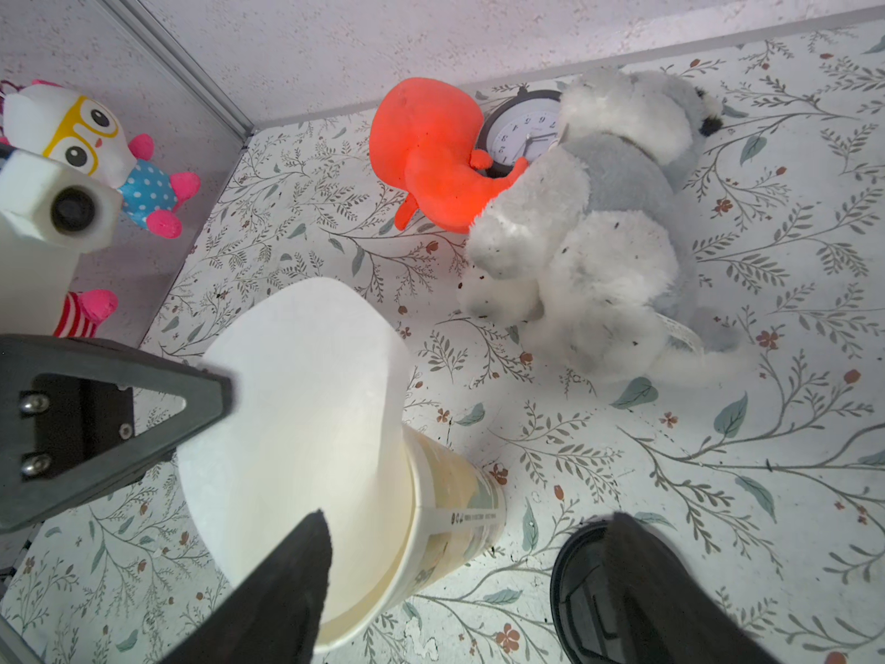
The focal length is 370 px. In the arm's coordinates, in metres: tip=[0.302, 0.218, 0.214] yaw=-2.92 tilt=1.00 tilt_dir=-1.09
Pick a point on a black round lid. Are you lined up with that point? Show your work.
Black round lid: at (578, 586)
Going straight down, the gripper lands at: (576, 538)
Offset right in the picture ≈ 0.001 m
Offset up in the picture ≈ -0.025 m
Picture right, in the arm's axes = (cos(yaw), sin(yaw)) = (cos(-2.92), sin(-2.92)) = (-0.976, -0.220)
Picture up, in the arm's axes = (-sin(yaw), cos(yaw)) = (0.220, -0.976)
Move = offset right · picture right + offset up · picture up = 0.001 · (-0.976, -0.220) + (-0.025) · (0.220, -0.976) = (-0.006, 0.024) m
New position = tip + move = (0.302, 0.218) + (-0.006, 0.024) = (0.296, 0.242) m
Length of the move = √((-0.006)² + 0.024²) = 0.025 m
Lined up (within 0.02 m)? 0.025 ≥ 0.02, so no
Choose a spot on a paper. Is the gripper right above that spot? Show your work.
Paper: at (297, 402)
Going straight down, the gripper lands at: (576, 538)
Offset right in the picture ≈ -0.079 m
Offset up in the picture ≈ 0.044 m
Picture right, in the arm's axes = (cos(yaw), sin(yaw)) = (cos(-2.92), sin(-2.92)) = (-0.976, -0.220)
Picture up, in the arm's axes = (-sin(yaw), cos(yaw)) = (0.220, -0.976)
Move = offset right · picture right + offset up · picture up = -0.079 · (-0.976, -0.220) + 0.044 · (0.220, -0.976) = (0.087, -0.026) m
New position = tip + move = (0.302, 0.218) + (0.087, -0.026) = (0.389, 0.192) m
Length of the move = √(0.087² + (-0.026)²) = 0.091 m
Lined up (within 0.02 m)? 0.091 ≥ 0.02, so no
